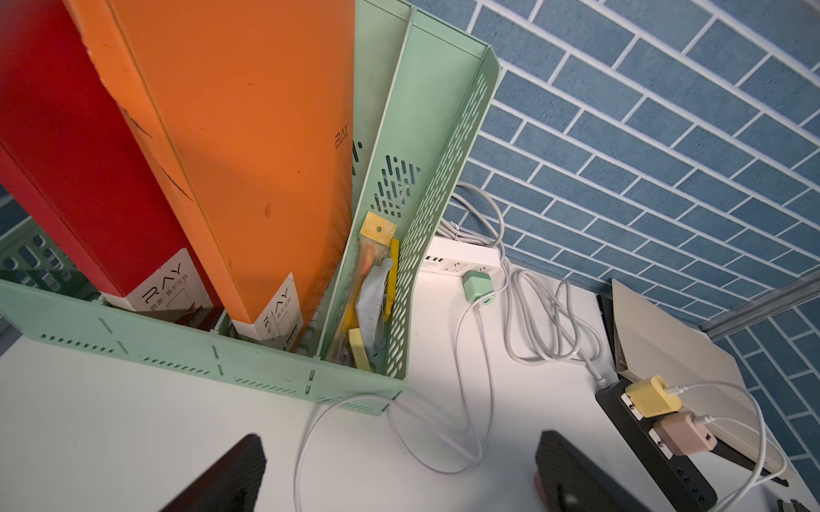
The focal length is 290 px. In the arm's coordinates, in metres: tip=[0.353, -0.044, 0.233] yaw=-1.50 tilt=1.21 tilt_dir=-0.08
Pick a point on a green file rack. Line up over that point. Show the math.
Green file rack: pixel (177, 350)
Where the gripper would land: (310, 501)
Gap right in the image ~ -0.133 m
Gap up in the image ~ 0.089 m
Image right, in the arm's axes = (cos(yaw), sin(yaw)) = (cos(-1.50), sin(-1.50)) = (0.071, -0.997)
Image up, in the arm's axes = (-sin(yaw), cos(yaw)) = (0.997, 0.071)
Move = gap right * image right + gap up * image up = -0.133 * (0.071, -0.997) + 0.089 * (0.997, 0.071) = (0.079, 0.139) m
New position = tip + move = (0.353, -0.044) + (0.079, 0.139) = (0.432, 0.095) m
Length of the move = sqrt(0.079**2 + 0.139**2) = 0.160 m
Lined up before the move (within 0.02 m)? 0.160 >= 0.02, so no
